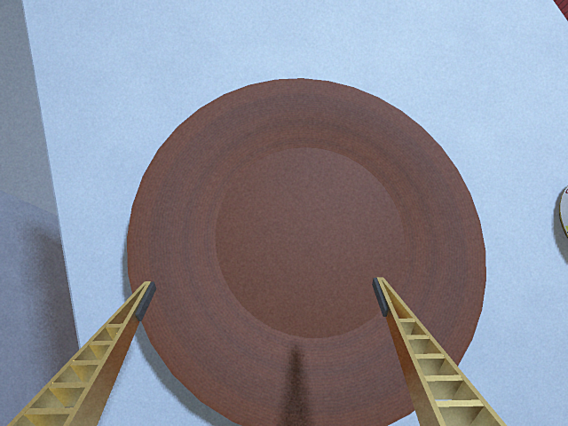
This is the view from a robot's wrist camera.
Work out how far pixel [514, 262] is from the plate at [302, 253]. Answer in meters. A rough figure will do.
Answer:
0.18 meters
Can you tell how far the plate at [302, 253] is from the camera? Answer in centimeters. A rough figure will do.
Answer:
22 centimeters
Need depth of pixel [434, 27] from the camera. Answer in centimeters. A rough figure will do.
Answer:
31 centimeters
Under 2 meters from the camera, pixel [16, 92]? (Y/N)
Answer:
Y
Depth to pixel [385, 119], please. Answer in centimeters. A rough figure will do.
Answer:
24 centimeters
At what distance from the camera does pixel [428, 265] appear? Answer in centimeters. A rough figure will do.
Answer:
22 centimeters
